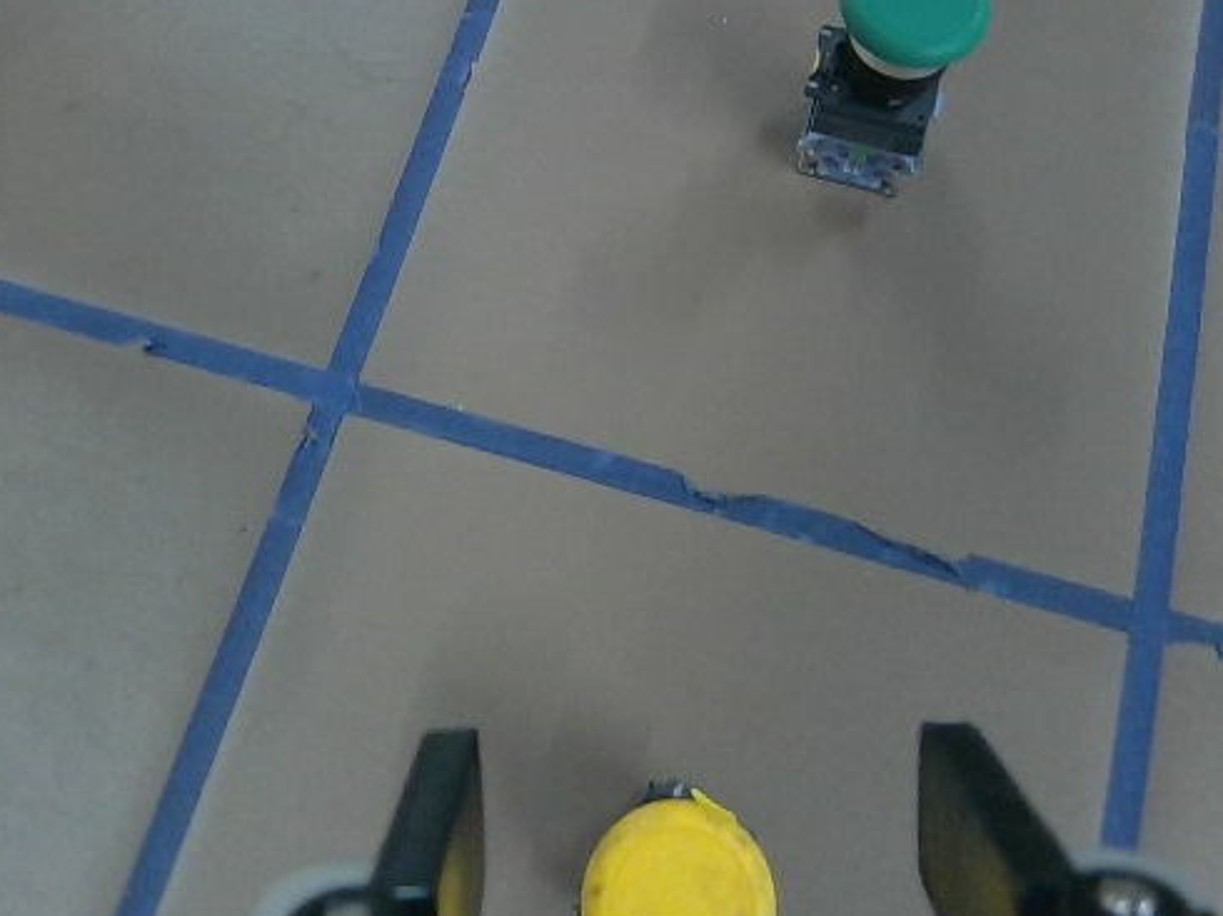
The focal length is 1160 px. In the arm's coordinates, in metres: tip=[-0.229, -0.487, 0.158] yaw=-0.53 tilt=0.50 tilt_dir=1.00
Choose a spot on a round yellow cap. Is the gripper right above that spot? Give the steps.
Round yellow cap: at (675, 877)
Spot straight below the gripper: (667, 806)
Error right in the image ~ 0.000 m
Error up in the image ~ -0.013 m
Image right, in the arm's axes = (cos(yaw), sin(yaw)) = (cos(-0.53), sin(-0.53)) = (0.863, -0.506)
Image up, in the arm's axes = (-sin(yaw), cos(yaw)) = (0.506, 0.863)
Move = error right * image right + error up * image up = 0.000 * (0.863, -0.506) + (-0.013) * (0.506, 0.863) = (-0.007, -0.011) m
Goal = tip + move = (-0.229, -0.487) + (-0.007, -0.011) = (-0.236, -0.498) m
Length of the move = sqrt((-0.007)**2 + (-0.011)**2) = 0.013 m
Lined up (within 0.02 m)? 0.013 < 0.02, so yes
